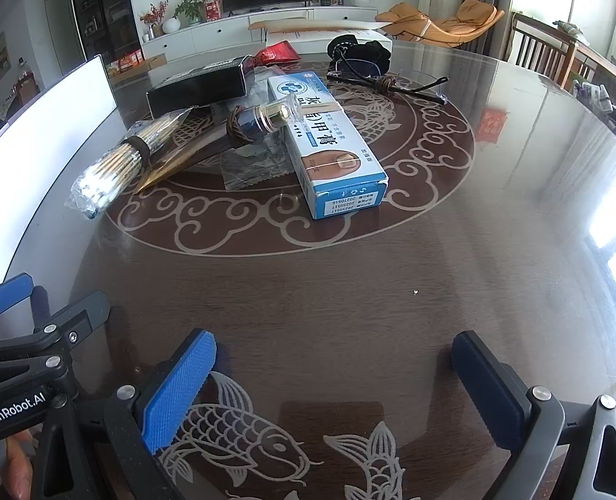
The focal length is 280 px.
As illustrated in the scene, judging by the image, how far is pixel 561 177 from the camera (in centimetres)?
17.5

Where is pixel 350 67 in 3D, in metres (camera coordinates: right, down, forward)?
(0.042, -0.201, 0.258)

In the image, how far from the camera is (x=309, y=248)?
5.69 inches

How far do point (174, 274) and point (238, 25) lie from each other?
9.587 ft

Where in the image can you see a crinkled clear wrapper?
[254,172]

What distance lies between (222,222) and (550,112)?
0.477 m

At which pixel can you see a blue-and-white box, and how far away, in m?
[331,148], 0.151 m

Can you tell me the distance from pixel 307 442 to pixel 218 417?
0.038 meters

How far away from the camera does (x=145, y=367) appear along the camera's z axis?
0.363ft

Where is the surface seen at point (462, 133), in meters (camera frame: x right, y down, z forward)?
(0.138, -0.106, 0.209)

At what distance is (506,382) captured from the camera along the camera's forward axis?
63 mm

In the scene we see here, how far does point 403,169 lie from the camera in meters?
0.178

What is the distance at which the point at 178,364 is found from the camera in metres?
0.082

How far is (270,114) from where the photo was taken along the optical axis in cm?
15.4

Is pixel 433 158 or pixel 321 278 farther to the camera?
pixel 433 158

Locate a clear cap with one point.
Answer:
[272,115]

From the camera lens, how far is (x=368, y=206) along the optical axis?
6.07 inches

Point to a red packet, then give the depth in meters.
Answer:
(280, 51), 0.327 meters

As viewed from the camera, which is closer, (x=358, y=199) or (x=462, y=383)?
(x=462, y=383)

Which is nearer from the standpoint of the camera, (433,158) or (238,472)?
(238,472)

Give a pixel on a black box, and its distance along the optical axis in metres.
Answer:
[199, 87], 0.217 metres

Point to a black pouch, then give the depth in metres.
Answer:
(358, 51), 0.275 metres

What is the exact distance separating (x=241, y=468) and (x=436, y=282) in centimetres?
12.4
